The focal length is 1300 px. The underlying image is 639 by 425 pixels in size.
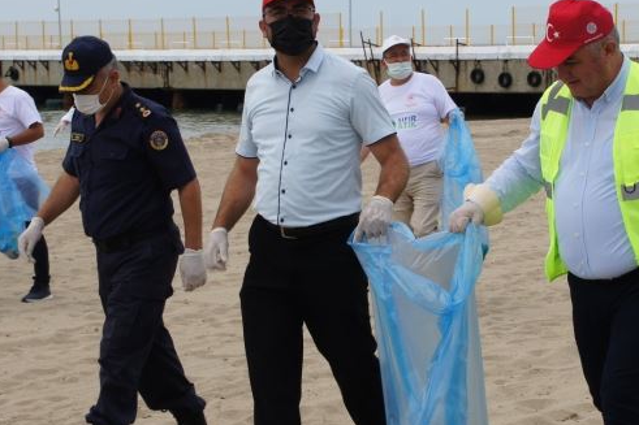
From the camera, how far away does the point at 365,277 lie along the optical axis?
4429mm

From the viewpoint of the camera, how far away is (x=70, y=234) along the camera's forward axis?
12.4 meters

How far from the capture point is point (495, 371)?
6467 millimetres

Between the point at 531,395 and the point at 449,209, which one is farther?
the point at 449,209

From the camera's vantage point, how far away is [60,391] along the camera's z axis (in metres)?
6.57

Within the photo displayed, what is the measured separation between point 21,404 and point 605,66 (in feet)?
12.1

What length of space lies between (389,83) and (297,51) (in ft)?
13.7

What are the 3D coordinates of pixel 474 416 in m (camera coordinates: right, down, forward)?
(0.50, 0.66, 4.19)

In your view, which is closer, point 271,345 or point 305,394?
point 271,345

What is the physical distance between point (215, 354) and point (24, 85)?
168 ft

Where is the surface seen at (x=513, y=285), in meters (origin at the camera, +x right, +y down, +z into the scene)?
(1.34, 0.50, 8.93)

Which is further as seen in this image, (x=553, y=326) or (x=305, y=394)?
(x=553, y=326)

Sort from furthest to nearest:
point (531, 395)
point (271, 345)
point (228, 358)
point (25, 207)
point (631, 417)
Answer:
point (25, 207), point (228, 358), point (531, 395), point (271, 345), point (631, 417)

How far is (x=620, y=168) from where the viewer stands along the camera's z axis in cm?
369

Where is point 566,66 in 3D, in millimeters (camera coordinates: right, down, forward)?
(715, -422, 3731)

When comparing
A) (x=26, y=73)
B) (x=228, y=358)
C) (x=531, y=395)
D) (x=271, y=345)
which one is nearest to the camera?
(x=271, y=345)

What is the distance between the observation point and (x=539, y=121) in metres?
4.13

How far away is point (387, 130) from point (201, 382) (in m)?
2.57

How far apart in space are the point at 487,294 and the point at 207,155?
12.3 metres

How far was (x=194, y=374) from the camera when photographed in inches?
266

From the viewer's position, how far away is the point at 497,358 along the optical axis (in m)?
6.76

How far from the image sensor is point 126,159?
4.94 meters

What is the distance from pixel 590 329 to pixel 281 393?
1.13 meters
